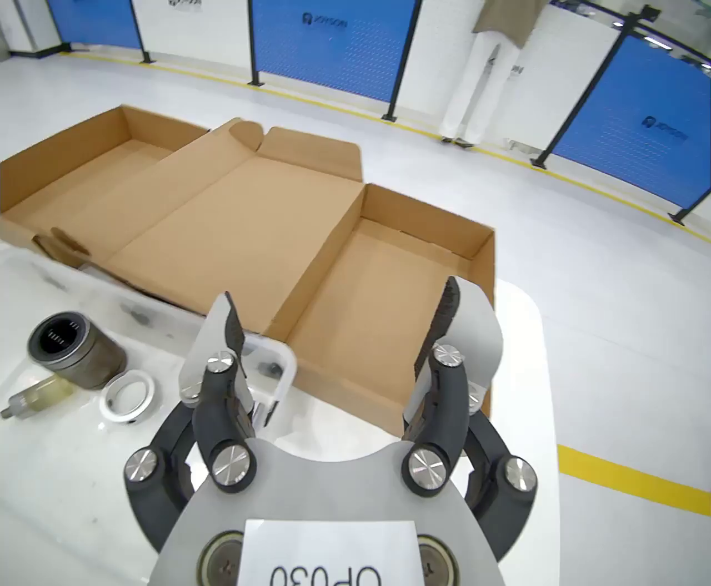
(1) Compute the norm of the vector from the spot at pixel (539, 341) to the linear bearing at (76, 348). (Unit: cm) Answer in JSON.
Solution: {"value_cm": 51.2}
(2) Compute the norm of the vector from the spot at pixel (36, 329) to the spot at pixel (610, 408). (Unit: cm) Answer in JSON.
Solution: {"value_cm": 172.9}
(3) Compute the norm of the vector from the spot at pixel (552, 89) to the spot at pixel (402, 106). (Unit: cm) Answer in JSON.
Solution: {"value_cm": 123.6}
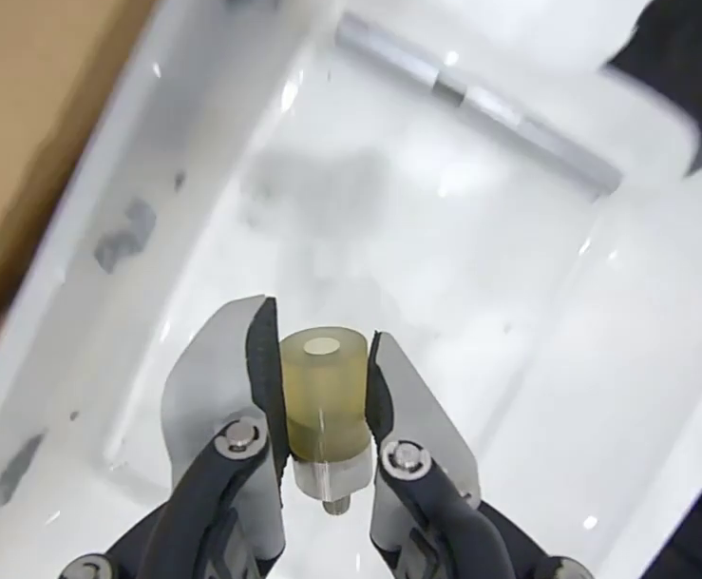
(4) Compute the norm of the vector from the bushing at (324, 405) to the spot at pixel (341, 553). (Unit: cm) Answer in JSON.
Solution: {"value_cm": 16.3}
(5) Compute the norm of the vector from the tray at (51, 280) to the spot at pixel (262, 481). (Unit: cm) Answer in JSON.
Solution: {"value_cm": 10.0}
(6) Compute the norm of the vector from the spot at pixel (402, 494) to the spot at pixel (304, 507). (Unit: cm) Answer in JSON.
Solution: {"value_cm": 17.1}
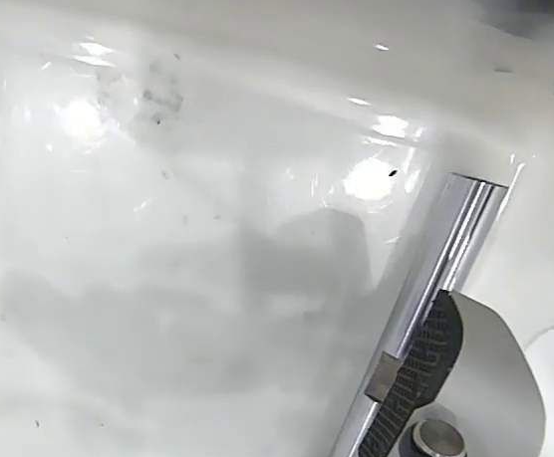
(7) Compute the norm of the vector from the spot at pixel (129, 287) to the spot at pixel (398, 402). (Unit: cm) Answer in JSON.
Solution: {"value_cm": 8.3}
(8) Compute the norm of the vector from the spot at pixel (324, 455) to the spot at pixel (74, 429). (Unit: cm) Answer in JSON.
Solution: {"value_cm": 8.8}
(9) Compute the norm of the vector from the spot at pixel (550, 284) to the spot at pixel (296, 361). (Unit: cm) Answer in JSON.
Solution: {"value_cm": 7.8}
